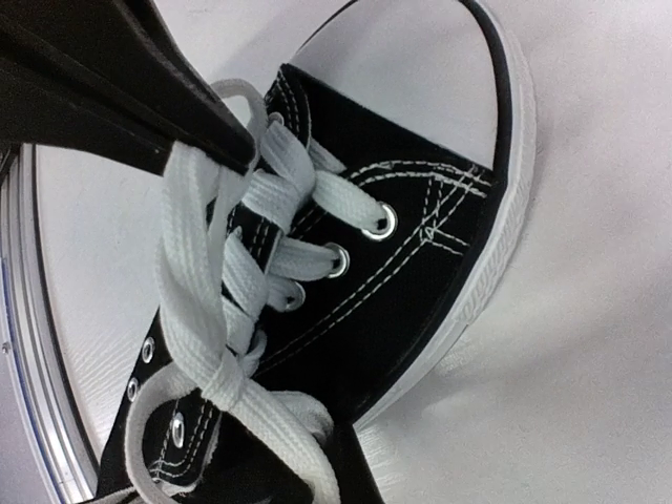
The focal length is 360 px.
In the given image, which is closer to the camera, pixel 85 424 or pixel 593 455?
pixel 593 455

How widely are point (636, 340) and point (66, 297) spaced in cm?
30.0

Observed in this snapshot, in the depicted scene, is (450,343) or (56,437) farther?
(56,437)

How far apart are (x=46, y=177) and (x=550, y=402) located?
35.9 cm

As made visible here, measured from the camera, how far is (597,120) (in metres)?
0.093

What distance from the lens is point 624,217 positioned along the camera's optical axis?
0.287 feet

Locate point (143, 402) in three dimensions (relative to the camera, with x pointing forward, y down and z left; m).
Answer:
(0.074, 0.036, 0.045)

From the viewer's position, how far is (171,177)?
0.218 ft

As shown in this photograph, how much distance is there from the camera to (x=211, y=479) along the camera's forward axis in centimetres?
7.5

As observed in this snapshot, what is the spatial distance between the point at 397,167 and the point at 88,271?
0.196 metres

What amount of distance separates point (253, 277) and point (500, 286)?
0.073 meters

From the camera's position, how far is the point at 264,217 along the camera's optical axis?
90 mm

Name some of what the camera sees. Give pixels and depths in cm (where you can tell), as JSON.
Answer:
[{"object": "crossing wrap", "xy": [222, 383], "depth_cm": 6.8}, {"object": "lace", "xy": [282, 435]}]

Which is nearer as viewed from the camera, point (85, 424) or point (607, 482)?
point (607, 482)

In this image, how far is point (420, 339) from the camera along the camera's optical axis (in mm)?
87

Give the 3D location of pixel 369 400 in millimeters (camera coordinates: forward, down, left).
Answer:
(91, 39, -11)

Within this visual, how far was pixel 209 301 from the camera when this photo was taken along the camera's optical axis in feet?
0.219

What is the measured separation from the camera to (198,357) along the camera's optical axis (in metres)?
0.065
